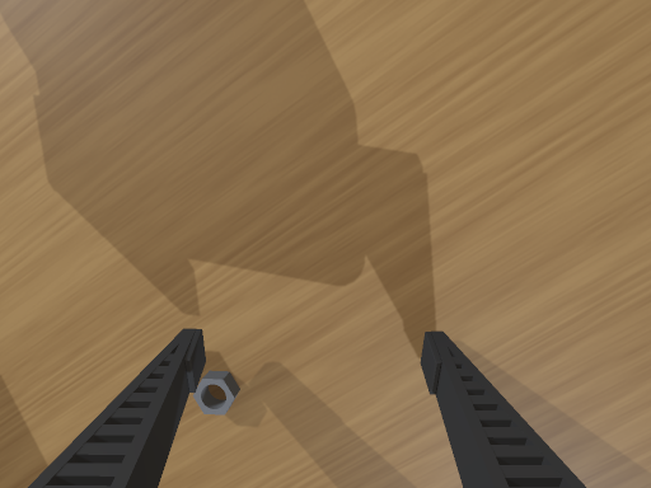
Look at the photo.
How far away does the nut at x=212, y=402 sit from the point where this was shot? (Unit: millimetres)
155 millimetres.
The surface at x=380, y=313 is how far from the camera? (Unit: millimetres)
147 millimetres.
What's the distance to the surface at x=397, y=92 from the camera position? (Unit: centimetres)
13.7 centimetres.
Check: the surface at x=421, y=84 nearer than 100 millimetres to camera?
No.
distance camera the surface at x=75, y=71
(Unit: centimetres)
14.9 centimetres.
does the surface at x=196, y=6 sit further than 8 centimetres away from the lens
Yes.
